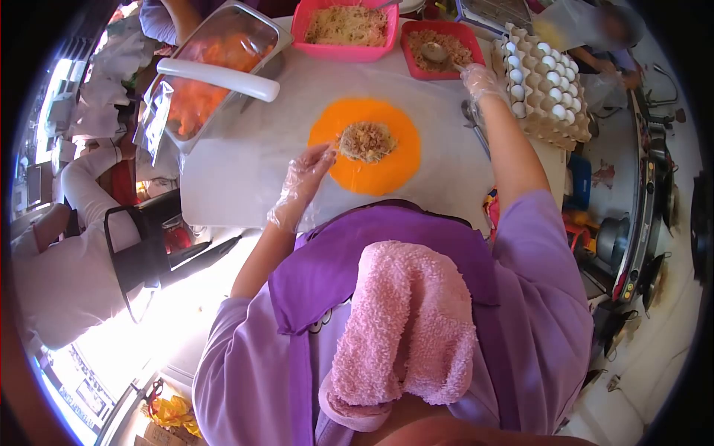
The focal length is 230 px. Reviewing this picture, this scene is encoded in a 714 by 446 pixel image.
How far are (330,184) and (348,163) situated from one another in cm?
6.6

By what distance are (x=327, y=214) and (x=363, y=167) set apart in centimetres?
13.7

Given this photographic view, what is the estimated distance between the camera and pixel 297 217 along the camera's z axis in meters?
0.369

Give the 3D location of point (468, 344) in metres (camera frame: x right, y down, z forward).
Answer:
(0.061, 0.066, 0.108)

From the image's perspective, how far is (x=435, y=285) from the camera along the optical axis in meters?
0.116

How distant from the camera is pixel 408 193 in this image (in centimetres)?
53.1

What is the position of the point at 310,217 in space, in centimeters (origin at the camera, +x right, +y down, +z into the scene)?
(-9.6, -2.1, 42.8)

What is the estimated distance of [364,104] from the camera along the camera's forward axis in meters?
0.475

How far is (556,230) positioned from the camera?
0.205 m

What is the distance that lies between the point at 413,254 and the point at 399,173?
42.6 cm

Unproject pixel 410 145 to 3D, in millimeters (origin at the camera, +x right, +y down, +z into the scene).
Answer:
(115, -194, 503)

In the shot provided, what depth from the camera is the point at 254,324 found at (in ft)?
0.619

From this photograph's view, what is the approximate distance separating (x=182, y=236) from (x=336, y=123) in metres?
1.323

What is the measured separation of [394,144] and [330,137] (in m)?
0.146

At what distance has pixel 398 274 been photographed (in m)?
0.119

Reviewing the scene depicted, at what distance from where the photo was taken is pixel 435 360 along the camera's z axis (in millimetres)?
109

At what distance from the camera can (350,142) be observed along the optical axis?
0.467 m

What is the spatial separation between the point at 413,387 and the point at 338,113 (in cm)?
52.3
